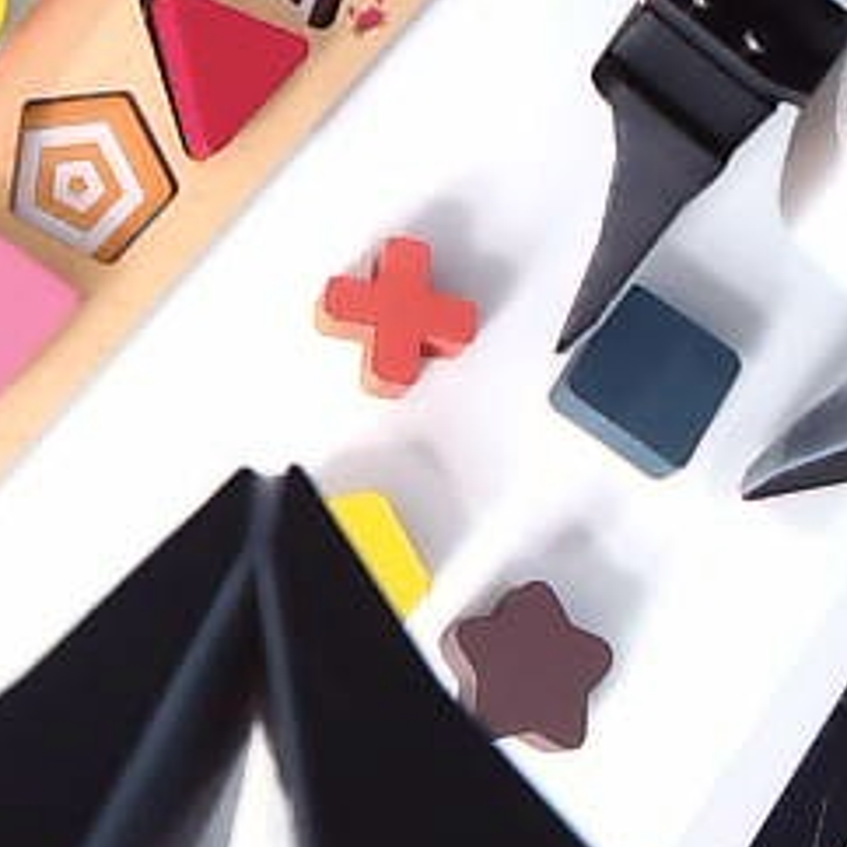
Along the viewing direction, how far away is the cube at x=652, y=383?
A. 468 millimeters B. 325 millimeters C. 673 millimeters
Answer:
B.
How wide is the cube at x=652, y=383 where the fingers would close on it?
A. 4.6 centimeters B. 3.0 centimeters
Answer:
B.
